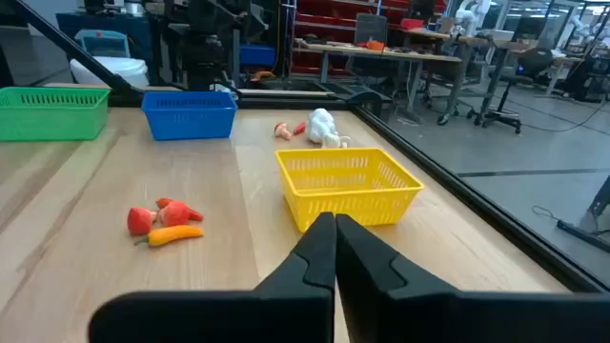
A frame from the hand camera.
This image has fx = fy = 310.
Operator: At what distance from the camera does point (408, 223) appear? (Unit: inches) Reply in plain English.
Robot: In camera coordinates, point (408, 223) has a depth of 14.7 inches.
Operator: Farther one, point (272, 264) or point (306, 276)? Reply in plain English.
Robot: Of point (272, 264) and point (306, 276), the more distant from the viewpoint is point (272, 264).
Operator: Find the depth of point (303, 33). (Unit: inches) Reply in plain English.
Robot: Point (303, 33) lies at roughly 141.5 inches from the camera.
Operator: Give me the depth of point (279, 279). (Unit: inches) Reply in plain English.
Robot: Seen from the camera, point (279, 279) lies at a depth of 2.4 inches.
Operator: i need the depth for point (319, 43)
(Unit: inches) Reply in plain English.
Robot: From the viewpoint of this photo, point (319, 43) is 130.9 inches away.
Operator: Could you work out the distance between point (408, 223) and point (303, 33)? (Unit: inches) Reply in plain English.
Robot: The actual distance between point (408, 223) and point (303, 33) is close to 143.3 inches.
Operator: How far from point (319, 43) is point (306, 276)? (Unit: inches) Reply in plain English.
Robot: distance from point (306, 276) to point (319, 43) is roughly 140.2 inches
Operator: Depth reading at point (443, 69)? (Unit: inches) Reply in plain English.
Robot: Judging by eye, point (443, 69) is 142.9 inches from the camera.
